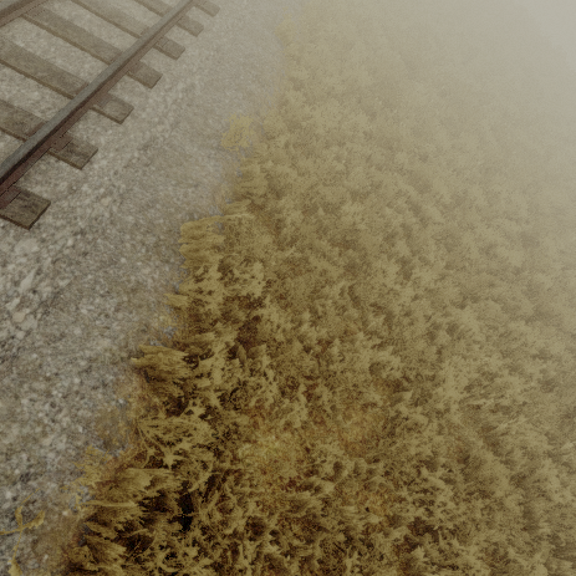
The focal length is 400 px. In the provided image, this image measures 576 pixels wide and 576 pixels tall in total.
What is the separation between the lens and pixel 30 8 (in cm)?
551

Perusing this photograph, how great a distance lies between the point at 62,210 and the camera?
13.5 ft

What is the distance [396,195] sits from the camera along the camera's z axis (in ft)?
29.6

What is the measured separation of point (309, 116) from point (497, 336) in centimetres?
569

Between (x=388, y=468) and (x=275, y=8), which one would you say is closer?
(x=388, y=468)

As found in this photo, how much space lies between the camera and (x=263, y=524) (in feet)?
13.0

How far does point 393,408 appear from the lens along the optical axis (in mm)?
5467

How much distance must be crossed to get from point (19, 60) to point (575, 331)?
1087 cm

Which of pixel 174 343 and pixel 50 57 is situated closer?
pixel 174 343

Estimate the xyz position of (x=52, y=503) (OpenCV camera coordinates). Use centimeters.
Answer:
(-186, 171, 292)

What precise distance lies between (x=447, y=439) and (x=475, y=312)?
8.75 feet

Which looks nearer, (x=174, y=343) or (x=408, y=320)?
(x=174, y=343)

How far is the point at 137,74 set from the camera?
5.87 metres

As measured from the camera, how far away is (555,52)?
82.9 feet

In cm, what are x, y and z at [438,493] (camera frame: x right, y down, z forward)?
(174, 242, 478)

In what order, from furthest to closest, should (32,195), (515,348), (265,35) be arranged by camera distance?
(265,35) > (515,348) > (32,195)

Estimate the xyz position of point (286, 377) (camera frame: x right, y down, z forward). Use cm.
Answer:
(-4, 111, 488)

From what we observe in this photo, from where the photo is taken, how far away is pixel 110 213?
454 centimetres

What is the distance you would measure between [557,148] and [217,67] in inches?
520

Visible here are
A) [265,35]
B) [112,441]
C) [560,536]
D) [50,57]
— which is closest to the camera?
[112,441]

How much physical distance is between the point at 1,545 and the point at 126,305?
7.34ft

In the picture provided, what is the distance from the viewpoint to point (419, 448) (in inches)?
192
